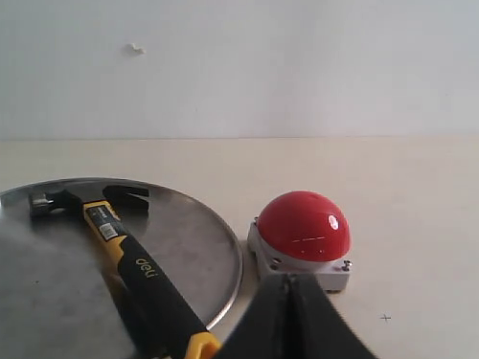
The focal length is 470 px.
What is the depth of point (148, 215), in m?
0.49
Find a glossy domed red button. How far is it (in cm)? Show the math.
Position in the image: (302, 225)
Edge pixels: (258, 226), (348, 226)
Size in the image = 348 - 258 = 90 px
Actual size ≈ 8.7 cm
Depth = focal length × actual size / size in the image = 470 × 8.7 / 90 = 45.4 cm
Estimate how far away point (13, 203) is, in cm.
45.6
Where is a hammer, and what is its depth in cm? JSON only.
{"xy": [190, 343], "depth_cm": 31.3}
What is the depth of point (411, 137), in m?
0.87
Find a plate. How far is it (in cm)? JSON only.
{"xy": [59, 321], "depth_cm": 35.8}
